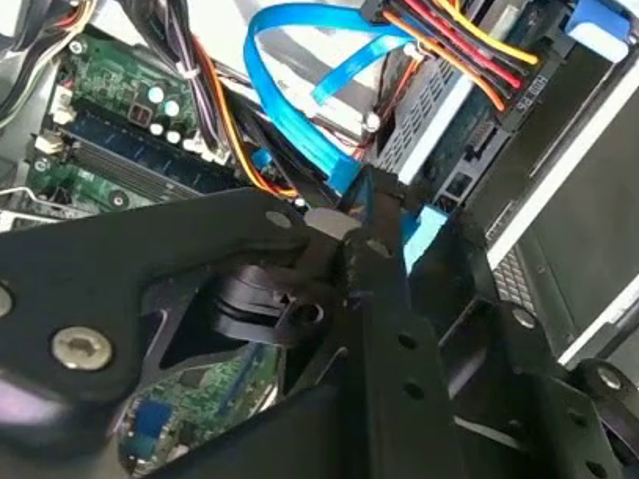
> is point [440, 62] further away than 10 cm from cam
Yes.
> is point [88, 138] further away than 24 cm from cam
Yes.
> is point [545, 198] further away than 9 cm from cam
Yes.
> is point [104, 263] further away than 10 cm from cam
No.
